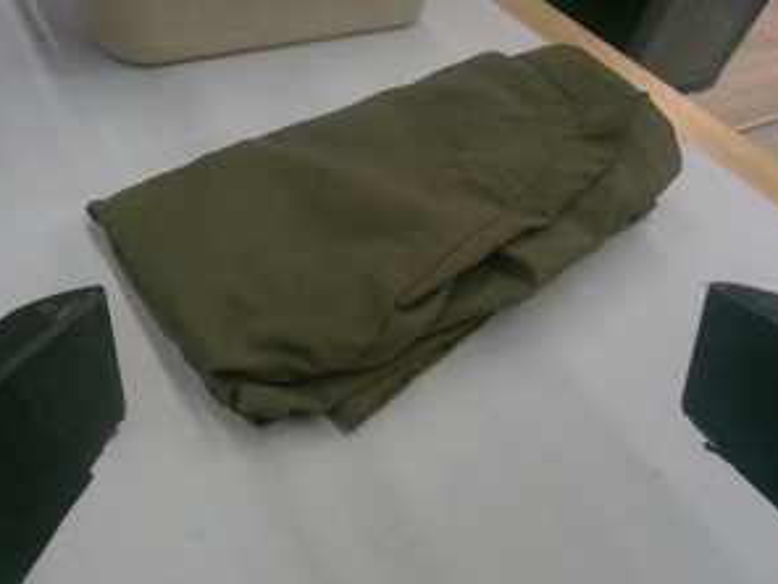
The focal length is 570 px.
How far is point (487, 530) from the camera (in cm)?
20.9
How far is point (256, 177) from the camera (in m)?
0.273
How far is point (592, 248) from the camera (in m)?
0.273
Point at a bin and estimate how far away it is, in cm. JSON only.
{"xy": [240, 27], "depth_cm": 37.1}
